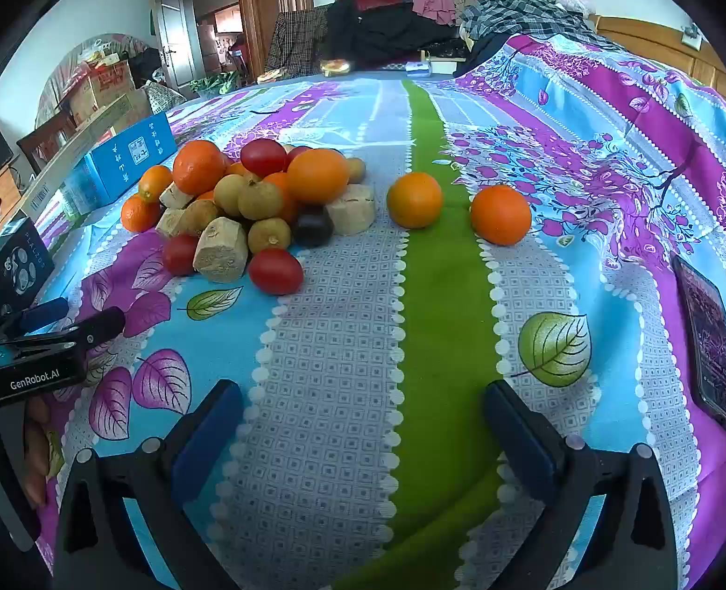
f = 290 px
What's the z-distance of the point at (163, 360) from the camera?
4.5 in
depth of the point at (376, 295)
5.3 in
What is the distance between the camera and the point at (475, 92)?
22.2 in
